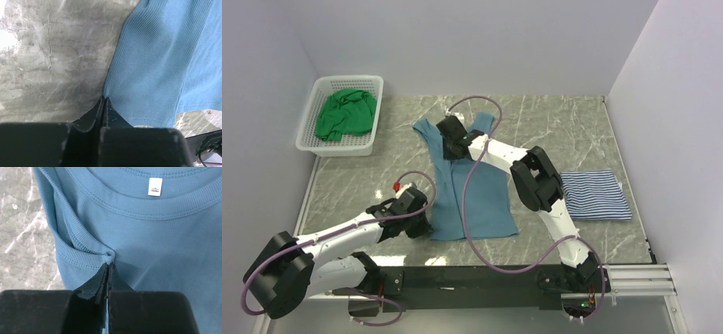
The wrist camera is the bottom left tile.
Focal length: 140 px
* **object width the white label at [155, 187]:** 1.2 cm
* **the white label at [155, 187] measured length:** 1.7 cm
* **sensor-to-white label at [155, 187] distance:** 13.2 cm
